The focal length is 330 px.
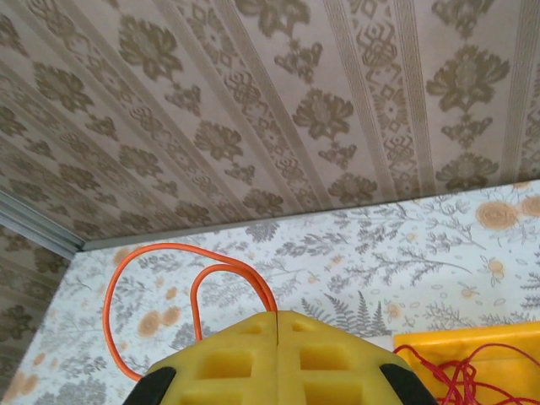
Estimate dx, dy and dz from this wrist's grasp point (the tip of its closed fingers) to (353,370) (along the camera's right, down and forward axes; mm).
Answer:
(14, -3, -30)

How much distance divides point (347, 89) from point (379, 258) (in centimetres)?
20.8

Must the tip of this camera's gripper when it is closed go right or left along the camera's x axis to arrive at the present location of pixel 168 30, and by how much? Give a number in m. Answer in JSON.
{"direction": "left", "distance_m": 0.101}

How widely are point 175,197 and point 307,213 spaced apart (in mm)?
219

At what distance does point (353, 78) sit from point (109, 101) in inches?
11.35

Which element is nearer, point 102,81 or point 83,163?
point 102,81

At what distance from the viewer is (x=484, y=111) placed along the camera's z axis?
33.2cm

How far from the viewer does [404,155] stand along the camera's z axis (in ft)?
1.302

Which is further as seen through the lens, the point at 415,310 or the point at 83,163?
the point at 83,163

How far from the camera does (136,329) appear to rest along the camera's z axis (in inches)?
20.10

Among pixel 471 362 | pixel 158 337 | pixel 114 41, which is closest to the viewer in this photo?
pixel 471 362

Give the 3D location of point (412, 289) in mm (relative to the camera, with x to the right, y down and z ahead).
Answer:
(159, 100, 374)

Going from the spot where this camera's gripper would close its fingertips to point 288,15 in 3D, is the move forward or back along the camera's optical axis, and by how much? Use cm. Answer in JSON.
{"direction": "forward", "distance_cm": 19.2}

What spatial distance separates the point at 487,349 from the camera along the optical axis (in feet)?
0.915

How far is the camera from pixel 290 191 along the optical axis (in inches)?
19.18

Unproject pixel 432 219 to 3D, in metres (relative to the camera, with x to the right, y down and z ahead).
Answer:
(0.201, 0.022, 0.411)

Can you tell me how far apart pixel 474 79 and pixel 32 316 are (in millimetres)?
843

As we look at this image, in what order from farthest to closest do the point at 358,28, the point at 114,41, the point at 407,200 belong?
the point at 407,200
the point at 114,41
the point at 358,28

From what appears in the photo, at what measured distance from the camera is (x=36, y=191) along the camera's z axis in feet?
1.981

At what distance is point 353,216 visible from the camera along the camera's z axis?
0.463 m

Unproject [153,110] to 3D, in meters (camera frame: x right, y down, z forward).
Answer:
(-0.144, -0.112, 0.398)

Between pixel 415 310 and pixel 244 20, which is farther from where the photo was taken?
pixel 415 310

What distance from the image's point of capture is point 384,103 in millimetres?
343

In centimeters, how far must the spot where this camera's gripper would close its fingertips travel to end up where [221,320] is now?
39.1

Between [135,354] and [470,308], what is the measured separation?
44.9 centimetres

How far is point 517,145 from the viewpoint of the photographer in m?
0.359

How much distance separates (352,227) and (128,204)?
396mm
